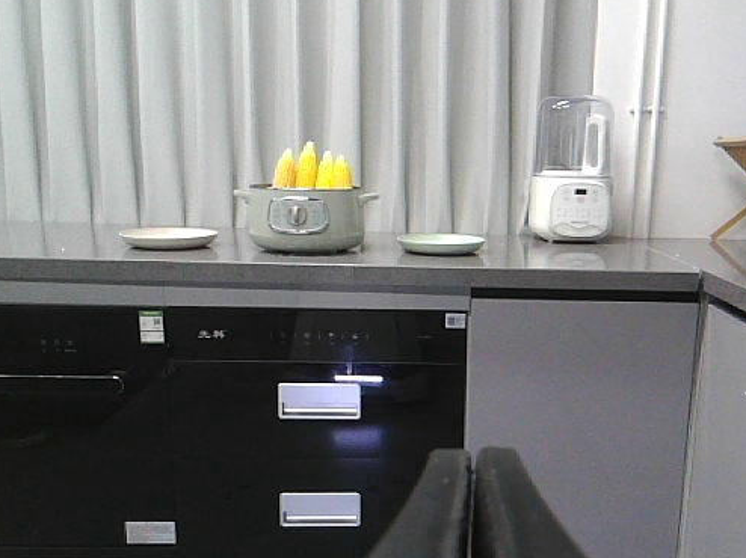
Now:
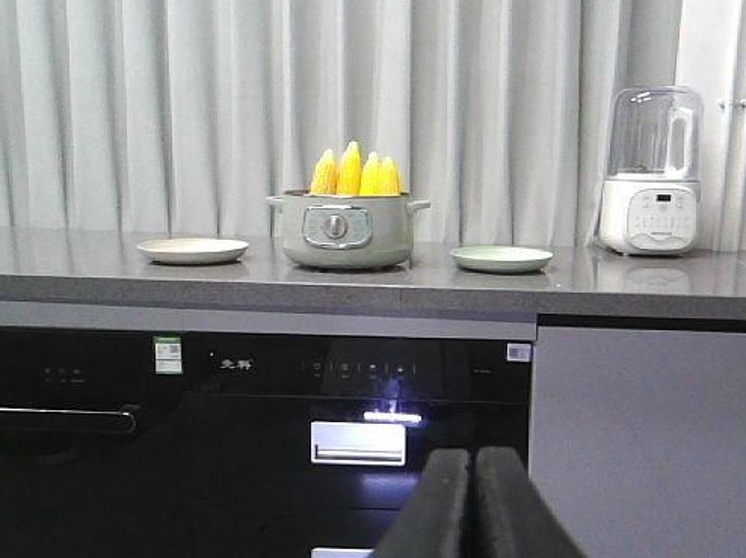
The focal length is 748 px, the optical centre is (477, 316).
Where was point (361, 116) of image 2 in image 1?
[314, 119]
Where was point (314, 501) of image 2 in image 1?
[282, 452]
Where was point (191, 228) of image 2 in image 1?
[159, 217]
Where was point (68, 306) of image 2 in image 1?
[62, 285]
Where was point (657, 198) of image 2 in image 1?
[575, 192]
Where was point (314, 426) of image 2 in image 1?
[281, 386]
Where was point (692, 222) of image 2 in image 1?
[606, 212]
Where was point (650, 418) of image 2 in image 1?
[565, 374]
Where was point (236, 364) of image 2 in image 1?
[211, 334]
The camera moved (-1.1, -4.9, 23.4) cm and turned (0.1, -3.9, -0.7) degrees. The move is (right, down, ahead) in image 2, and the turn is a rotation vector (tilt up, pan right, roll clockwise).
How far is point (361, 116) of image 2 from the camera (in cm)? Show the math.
Same point in image 1: (314, 119)
Lens distortion: small
With the camera's turn undone = (314, 119) rotated by (-0.1, 3.9, 0.7) degrees = (369, 121)
Parallax in x = 369 - 361 = 8 px, too small to triangulate
Depth ≈ 179.0 cm
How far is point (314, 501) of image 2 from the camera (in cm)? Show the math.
Same point in image 1: (282, 452)
Lens distortion: small
With the camera's turn undone = (282, 452) rotated by (-0.1, 3.9, 0.7) degrees = (334, 449)
Parallax in y = 449 - 501 = -52 px
Pixels from centre = 449 - 316 = 133 px
Depth = (focal length * move down - pixels from centre * move ahead) / parallax = (748 * (-4.9) - 133 * 23.4) / (-52) = (-3665.2 - 3112.2) / (-52) = -6777.4 / (-52) = 130.3 cm
